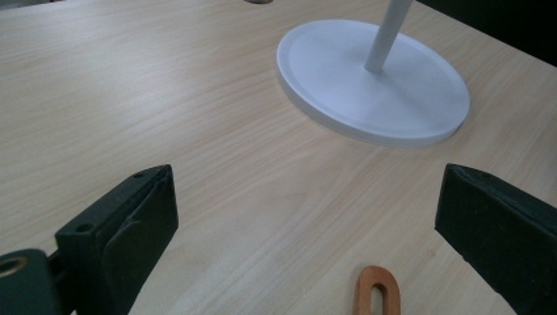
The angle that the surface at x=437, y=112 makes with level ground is 0 degrees.
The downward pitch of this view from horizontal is 51 degrees.
